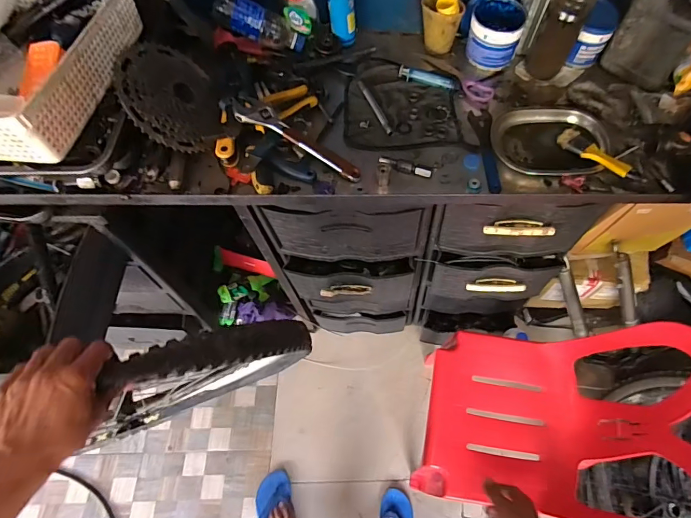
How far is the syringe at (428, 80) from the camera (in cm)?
81.5
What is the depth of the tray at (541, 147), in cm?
76.1
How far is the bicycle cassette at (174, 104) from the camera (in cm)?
67.4
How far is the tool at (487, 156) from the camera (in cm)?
76.0
